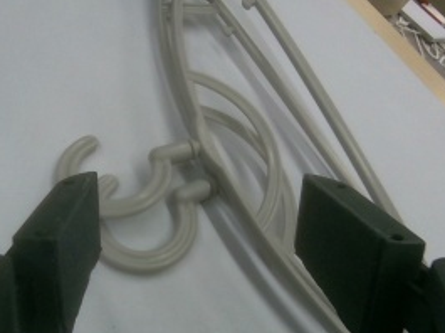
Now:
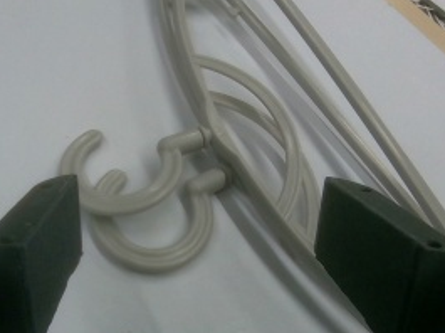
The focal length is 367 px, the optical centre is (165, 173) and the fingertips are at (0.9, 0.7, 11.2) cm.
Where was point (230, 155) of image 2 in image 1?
[216, 167]
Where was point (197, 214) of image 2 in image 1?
[182, 220]
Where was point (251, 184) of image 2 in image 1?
[233, 195]
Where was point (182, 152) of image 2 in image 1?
[171, 162]
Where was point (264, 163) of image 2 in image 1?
[247, 177]
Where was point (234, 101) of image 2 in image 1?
[223, 117]
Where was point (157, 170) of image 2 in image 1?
[147, 178]
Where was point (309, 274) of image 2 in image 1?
[281, 280]
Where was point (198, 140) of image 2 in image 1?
[188, 152]
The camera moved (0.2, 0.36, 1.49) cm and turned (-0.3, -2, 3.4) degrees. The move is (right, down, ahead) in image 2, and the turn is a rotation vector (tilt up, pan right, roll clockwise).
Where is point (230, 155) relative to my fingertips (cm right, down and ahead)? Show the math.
Same point in image 1: (216, 167)
Lens distortion: small
With the camera's turn undone = (216, 167) rotated by (0.3, 2, -3.4) degrees = (229, 162)
Shift in y = 162 − 155 = 7 px, too small to triangulate
Depth ≈ 20.4 cm
Right of the camera = (x − centre x) × depth ÷ focal length = (230 − 165) × 20.4 ÷ 367 = 3.6 cm
Down from the camera = (y − centre y) × depth ÷ focal length = (155 − 173) × 20.4 ÷ 367 = -1.0 cm
From the fingertips = (right, down, depth) − fingertips = (3.6, -1.0, 20.4) − (0.9, 0.7, 11.2) = (2.7, -1.7, 9.2) cm
Would the fingertips close on that exact spot? no
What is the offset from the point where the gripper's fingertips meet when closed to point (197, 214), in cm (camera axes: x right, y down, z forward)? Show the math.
Same point in image 1: (182, 220)
Lens distortion: small
With the camera's turn undone = (182, 220) rotated by (0.3, 2, -3.4) degrees = (198, 217)
Shift in y = 217 − 214 = 3 px, too small to triangulate
Depth ≈ 19.6 cm
Right of the camera = (x − centre x) × depth ÷ focal length = (197 − 165) × 19.6 ÷ 367 = 1.7 cm
Down from the camera = (y − centre y) × depth ÷ focal length = (214 − 173) × 19.6 ÷ 367 = 2.2 cm
From the fingertips = (right, down, depth) − fingertips = (1.7, 2.2, 19.6) − (0.9, 0.7, 11.2) = (0.8, 1.5, 8.4) cm
Would the fingertips close on that exact spot? no
